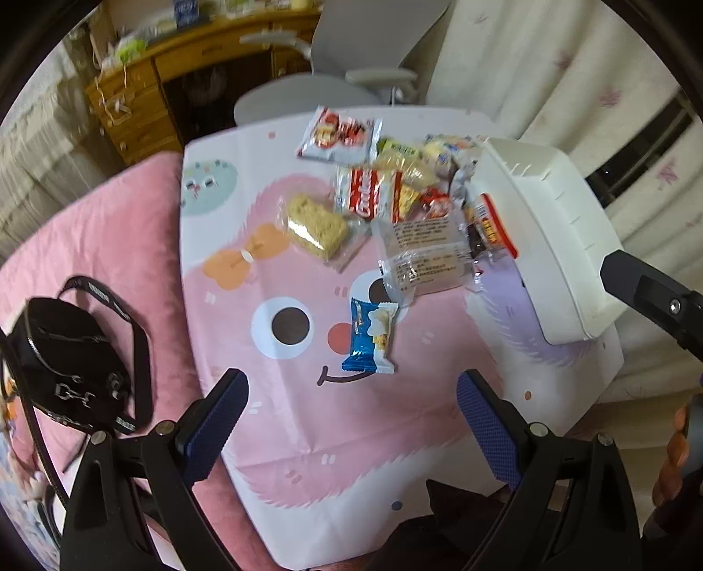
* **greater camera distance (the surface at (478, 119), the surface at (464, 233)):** the surface at (478, 119)
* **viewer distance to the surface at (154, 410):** 33.1 centimeters
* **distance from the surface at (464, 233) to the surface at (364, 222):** 12.6 centimeters
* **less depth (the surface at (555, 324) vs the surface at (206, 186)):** the surface at (555, 324)
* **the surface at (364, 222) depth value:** 32.2 centimeters
